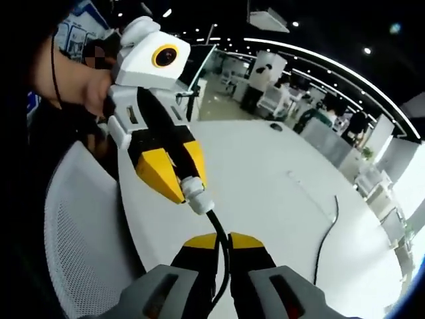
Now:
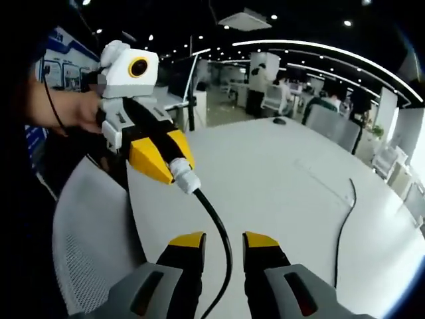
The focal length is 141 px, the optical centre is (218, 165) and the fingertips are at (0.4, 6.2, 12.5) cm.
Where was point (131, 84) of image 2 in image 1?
[152, 73]
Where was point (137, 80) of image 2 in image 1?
[159, 70]
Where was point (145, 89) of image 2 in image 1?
[165, 82]
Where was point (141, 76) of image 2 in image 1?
[165, 66]
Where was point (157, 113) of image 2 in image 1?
[174, 115]
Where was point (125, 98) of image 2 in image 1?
[141, 89]
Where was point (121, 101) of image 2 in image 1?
[136, 92]
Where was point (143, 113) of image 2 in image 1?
[159, 113]
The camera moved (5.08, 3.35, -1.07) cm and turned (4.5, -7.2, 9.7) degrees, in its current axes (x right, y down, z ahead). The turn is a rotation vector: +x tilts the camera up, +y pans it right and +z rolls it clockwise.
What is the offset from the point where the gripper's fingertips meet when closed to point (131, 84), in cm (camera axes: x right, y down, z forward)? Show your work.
Same point in image 1: (152, 73)
Lens distortion: too large to triangulate
Depth by eye ≈ 13.5 cm
Right of the camera ≈ -11.3 cm
Down from the camera ≈ -10.6 cm
From the fingertips = (right, down, depth) − fingertips = (-11.3, -10.6, 13.5) − (0.4, 6.2, 12.5) = (-11.7, -16.8, 1.0) cm
Would the fingertips close on that exact spot? no
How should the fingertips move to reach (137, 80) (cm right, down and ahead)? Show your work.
Same point in image 1: (159, 70)
Lens distortion: too large to triangulate
Depth by eye ≈ 13.8 cm
Right of the camera ≈ -10.8 cm
Down from the camera ≈ -11.3 cm
From the fingertips = (right, down, depth) − fingertips = (-10.8, -11.3, 13.8) − (0.4, 6.2, 12.5) = (-11.2, -17.5, 1.3) cm
Would the fingertips close on that exact spot? no
